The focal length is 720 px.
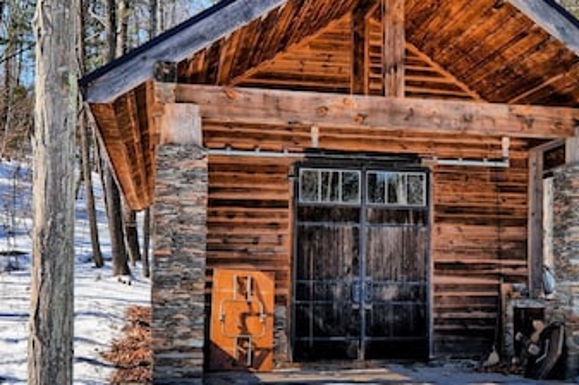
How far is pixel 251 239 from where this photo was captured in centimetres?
1121

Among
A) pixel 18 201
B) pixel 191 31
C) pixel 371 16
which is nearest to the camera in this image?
pixel 191 31

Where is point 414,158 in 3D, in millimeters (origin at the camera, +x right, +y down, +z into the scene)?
(2045, -547, 11621)

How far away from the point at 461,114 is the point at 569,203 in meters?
2.06

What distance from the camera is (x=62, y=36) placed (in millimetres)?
4388

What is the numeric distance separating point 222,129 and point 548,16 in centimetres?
501

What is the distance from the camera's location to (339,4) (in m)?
10.2

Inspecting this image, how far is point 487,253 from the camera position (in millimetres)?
11608

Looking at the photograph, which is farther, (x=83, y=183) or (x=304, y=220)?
(x=83, y=183)

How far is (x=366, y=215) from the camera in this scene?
38.0 feet

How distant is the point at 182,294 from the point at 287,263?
2866mm

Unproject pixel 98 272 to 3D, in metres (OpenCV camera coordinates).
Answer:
(-6.13, 2.63, 24.46)

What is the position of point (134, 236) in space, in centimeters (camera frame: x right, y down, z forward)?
(-553, 161, 2712)

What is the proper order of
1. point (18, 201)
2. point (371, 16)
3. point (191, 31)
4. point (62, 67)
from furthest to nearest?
point (18, 201)
point (371, 16)
point (191, 31)
point (62, 67)

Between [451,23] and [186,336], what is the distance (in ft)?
18.2

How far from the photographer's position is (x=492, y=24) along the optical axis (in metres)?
9.40

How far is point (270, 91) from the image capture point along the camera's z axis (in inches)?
347

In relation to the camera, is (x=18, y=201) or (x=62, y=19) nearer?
(x=62, y=19)

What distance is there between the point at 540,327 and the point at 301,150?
4482 millimetres

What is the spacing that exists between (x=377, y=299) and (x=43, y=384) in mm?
7923

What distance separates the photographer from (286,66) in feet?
35.8

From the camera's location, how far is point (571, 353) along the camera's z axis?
9228mm

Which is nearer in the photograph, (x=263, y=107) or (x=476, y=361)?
(x=263, y=107)
